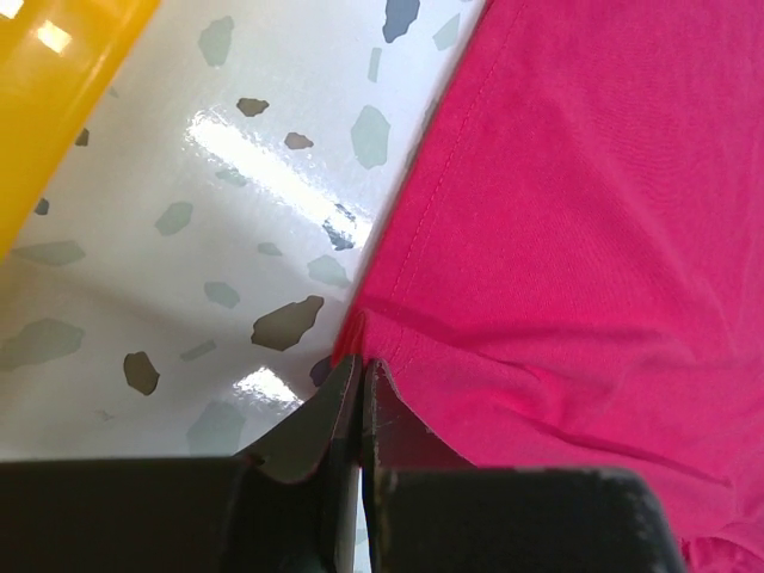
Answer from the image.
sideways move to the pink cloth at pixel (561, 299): 9.5 cm right.
